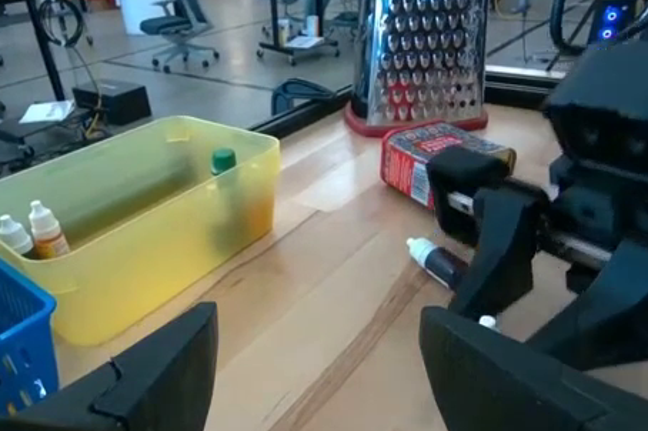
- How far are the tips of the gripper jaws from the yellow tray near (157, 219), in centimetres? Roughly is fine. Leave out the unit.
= 17
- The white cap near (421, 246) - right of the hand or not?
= Yes
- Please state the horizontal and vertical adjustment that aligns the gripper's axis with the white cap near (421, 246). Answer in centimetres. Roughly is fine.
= right 8, down 5
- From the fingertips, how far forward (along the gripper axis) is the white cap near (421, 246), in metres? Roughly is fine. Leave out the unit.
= 0.18
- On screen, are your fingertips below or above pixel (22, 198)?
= Below
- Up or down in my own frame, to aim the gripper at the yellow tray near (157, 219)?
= down
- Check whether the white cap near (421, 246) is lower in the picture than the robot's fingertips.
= No
